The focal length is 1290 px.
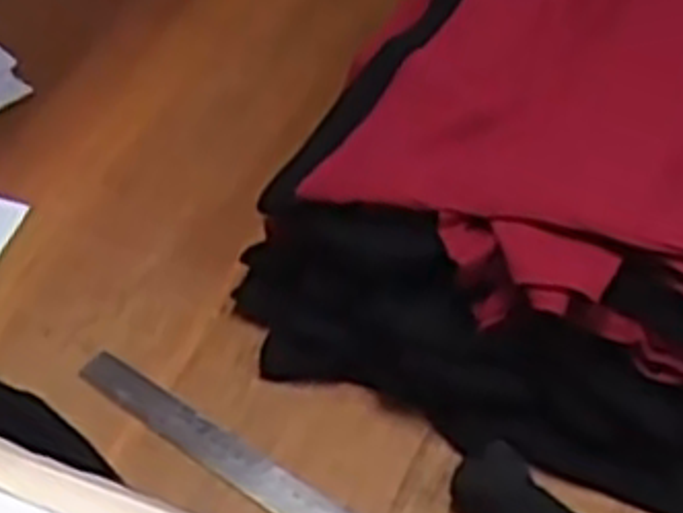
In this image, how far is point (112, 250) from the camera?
0.979m

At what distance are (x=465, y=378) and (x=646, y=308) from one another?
0.123m

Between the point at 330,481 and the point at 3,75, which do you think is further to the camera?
the point at 3,75

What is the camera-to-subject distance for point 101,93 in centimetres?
109.3

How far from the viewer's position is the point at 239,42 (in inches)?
45.26

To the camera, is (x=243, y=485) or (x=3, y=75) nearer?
(x=243, y=485)

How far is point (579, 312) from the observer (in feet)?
2.506

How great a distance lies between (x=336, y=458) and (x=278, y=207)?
170 millimetres

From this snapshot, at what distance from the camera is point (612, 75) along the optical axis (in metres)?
1.018

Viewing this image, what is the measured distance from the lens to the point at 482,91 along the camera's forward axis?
0.995m

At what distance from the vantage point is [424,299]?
2.665ft

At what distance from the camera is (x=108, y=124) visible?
1068 millimetres

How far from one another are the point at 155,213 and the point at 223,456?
22.9 cm

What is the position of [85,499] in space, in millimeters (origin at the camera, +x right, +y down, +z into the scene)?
(-123, 116, 620)

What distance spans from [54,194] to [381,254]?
0.296 m

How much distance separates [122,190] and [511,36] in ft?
1.065

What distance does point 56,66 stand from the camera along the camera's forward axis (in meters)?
1.092

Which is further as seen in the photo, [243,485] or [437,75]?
[437,75]

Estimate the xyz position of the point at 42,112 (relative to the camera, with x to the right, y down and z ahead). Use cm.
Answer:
(-24.2, -11.7, 105.8)

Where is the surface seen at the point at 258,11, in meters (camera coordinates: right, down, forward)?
(-0.075, -0.221, 1.176)

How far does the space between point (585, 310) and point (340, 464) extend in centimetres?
19.6
